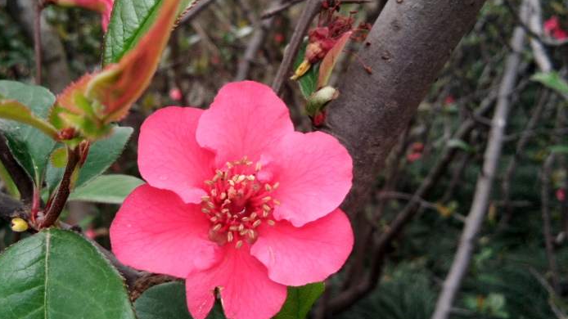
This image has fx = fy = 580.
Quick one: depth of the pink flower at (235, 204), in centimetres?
10.1 centimetres
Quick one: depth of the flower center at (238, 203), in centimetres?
10.1 centimetres
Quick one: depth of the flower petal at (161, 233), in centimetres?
9.5 centimetres
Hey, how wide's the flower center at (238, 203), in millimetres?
12 millimetres
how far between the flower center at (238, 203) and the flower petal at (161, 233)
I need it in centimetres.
1.4 centimetres
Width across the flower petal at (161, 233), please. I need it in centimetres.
1.8 centimetres
